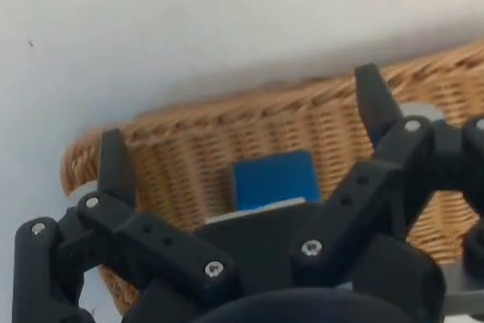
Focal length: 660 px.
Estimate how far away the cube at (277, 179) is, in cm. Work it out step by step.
Physical size ≈ 5.0 cm
Endpoints: (234, 185), (315, 174)
Size in the image = √((315 - 234)² + (185 - 174)²) = 82 px
Distance from the camera = focal length · physical size / size in the image = 660 · 5.0 / 82 = 40.2 cm
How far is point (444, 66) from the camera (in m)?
0.341
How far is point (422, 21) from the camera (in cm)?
38.4
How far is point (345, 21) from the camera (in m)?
0.387
